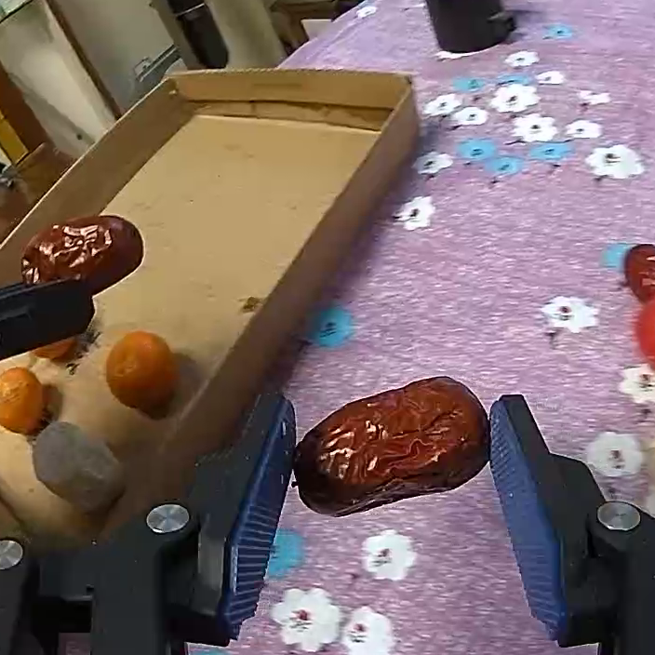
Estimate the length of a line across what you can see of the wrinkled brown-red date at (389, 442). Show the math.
Real span ≈ 2.3 cm
Endpoints: (378, 393), (403, 498)
Apparent span = √((403 − 378)² + (498 − 393)²) = 108 px
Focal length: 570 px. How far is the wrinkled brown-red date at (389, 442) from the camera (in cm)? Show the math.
Depth = focal length × real span / apparent span = 570 × 2.3 / 108 = 12.1 cm
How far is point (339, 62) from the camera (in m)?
0.407
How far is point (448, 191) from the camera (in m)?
0.282
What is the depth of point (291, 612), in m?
0.164
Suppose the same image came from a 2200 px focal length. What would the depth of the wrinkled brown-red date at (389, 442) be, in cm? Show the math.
Depth = focal length × real span / apparent span = 2200 × 2.3 / 108 = 46.9 cm
